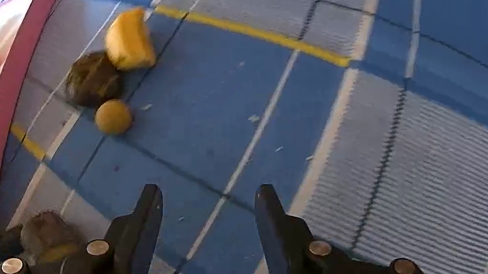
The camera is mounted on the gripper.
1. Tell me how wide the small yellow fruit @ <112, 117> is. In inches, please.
about 1.0 inches
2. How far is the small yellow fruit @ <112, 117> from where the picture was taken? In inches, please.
about 7.3 inches
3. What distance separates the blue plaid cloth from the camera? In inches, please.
about 6.7 inches
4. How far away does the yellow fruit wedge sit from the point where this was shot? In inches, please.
about 7.7 inches
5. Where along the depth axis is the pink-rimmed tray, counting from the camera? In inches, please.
about 12.4 inches
